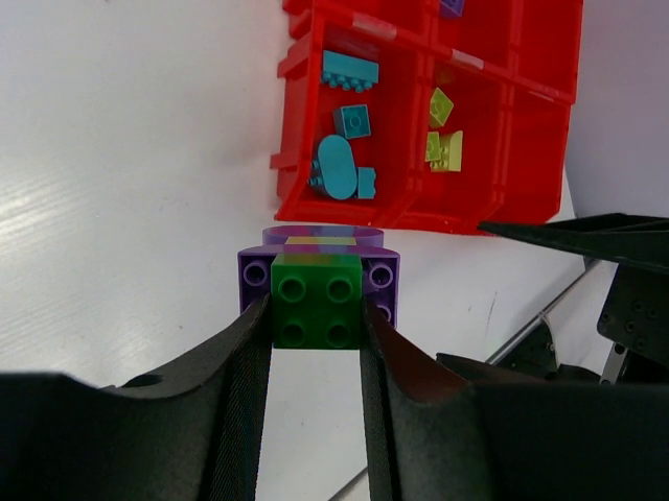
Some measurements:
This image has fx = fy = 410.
> From where this photo was taken, how far away is pixel 668,334 (centimetres)? Number only.
17.2
> From where this photo was taken, how far away is pixel 538,172 (centimetres)? Number only.
52.9
> From where this photo was taken, how far away is pixel 212,99 (centimetres)? Number only.
37.1
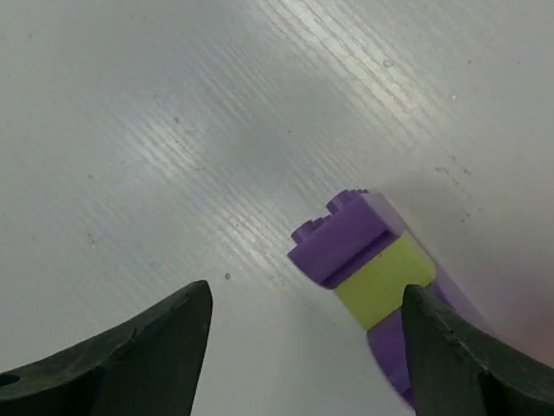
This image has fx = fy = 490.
> From where this photo was taken, how far away is pixel 114,146 (centimetres)? Number only.
24.6
> From where this photo was taken, how far away is pixel 407,9 (centimetres)? Number only.
19.9
> From where this photo was taken, how far away is pixel 124,376 (centimetres)? Number only.
8.8
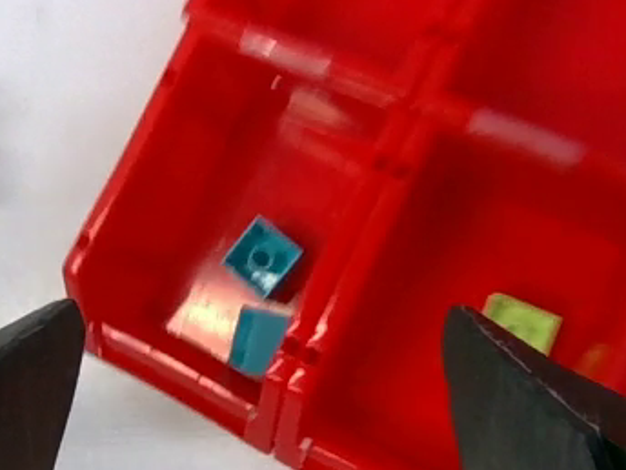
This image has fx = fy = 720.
> From where this photo was taken, how far away is pixel 175,208 (centimetres)? Number only.
37.9
> From where this photo was taken, how far away is pixel 13,461 (centimetres)? Number only.
11.3
> From where this photo was taken, how far away is pixel 321,19 (centimetres)? Number only.
40.8
